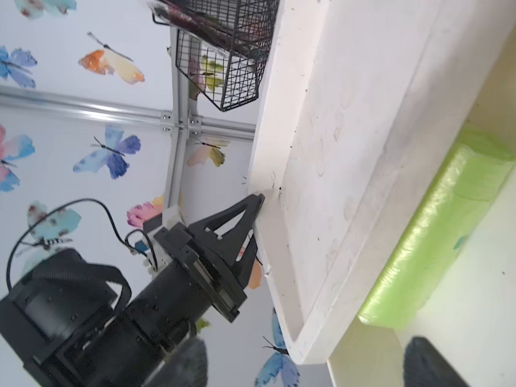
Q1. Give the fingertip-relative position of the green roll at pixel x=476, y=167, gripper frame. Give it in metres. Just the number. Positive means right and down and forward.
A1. [0.091, -0.018, 0.086]

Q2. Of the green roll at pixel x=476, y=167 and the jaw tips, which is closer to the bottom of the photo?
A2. the jaw tips

